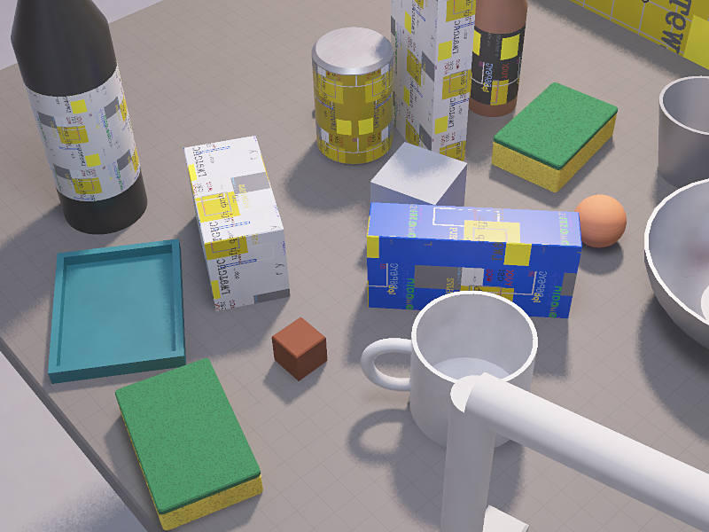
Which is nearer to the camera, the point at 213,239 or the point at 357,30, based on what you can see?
the point at 213,239

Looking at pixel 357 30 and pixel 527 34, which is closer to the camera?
pixel 357 30

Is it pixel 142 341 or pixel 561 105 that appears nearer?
pixel 142 341

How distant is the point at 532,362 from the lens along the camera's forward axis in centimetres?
69.1

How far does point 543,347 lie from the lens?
0.797 m

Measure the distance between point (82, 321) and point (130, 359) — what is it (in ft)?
0.230

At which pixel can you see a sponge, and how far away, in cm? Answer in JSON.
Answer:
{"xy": [189, 443], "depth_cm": 70.6}

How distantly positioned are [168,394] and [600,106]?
0.498 metres

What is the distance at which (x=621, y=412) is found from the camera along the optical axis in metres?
0.751

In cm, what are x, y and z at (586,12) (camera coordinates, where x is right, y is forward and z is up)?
(26.3, 114.0, 28.7)

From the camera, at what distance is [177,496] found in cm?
67.7

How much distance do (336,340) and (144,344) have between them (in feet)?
0.502

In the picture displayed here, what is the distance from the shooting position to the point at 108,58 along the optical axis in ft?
2.623

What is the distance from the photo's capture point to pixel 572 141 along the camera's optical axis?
924 millimetres

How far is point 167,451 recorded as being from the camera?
0.702m

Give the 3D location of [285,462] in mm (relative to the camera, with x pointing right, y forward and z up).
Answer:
(-50, 726, -142)

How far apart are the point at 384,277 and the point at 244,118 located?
297 mm

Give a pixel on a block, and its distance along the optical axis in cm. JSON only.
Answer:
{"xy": [299, 348], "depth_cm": 76.2}

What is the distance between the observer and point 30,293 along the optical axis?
0.849 m
